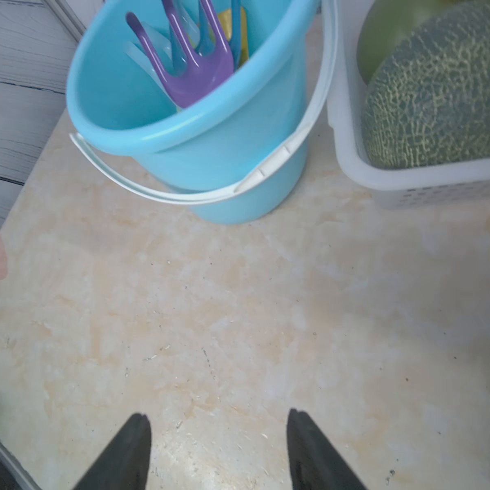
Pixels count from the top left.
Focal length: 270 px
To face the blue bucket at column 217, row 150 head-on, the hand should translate zero centimetres left and six centimetres up.
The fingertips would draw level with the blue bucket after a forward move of fifteen centimetres.
